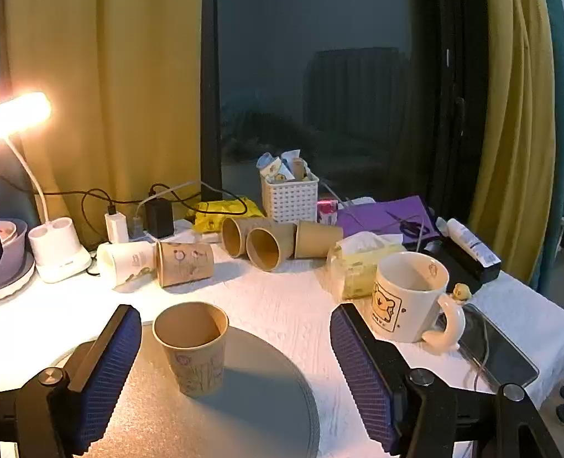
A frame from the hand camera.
Identify the one closer to the camera: pixel (24, 117) or pixel (384, 176). Answer: Pixel (24, 117).
is pixel (353, 185) more distant from the lens than pixel (331, 110) Answer: Yes
Could you tell me how far apart pixel (331, 110) and pixel (353, 185) really are in meters? Answer: Around 0.274 m.
Which is nearer to us in this shot, pixel (329, 84) or pixel (112, 369)? Answer: Pixel (112, 369), it seems.
Pixel (83, 319) — depth in meters? Answer: Roughly 0.414 m.
Determine the distance from pixel (24, 117) to pixel (329, 84). Answer in meters. Answer: roughly 0.795 m
